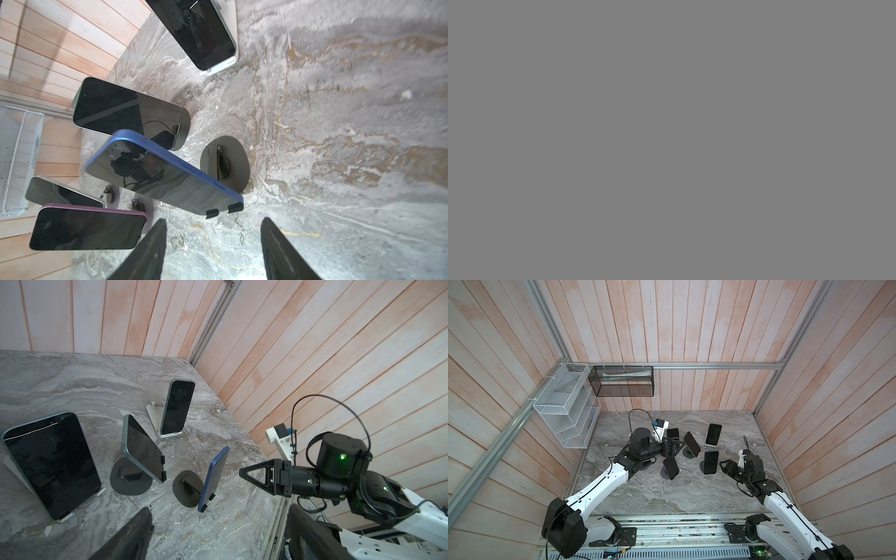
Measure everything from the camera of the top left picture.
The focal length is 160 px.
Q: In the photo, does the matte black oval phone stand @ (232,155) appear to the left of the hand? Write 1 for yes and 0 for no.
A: 0
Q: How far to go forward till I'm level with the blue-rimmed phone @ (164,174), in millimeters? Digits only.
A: 40
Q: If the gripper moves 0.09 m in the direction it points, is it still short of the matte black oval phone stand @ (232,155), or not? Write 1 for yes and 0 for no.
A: 1
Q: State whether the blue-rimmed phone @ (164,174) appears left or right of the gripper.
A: left
